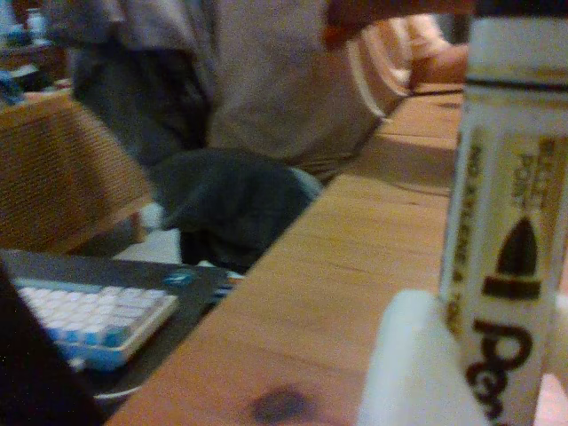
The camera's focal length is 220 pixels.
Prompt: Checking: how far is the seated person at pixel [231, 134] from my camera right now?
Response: 14 in

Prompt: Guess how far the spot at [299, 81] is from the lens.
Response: 13 in

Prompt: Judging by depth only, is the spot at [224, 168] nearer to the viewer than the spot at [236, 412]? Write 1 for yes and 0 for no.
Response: 0

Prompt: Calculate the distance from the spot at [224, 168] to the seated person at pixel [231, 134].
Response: 3 in

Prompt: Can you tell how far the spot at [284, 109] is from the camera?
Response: 13 in

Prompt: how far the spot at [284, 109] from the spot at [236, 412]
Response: 13 in

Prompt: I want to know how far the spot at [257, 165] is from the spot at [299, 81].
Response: 5 in

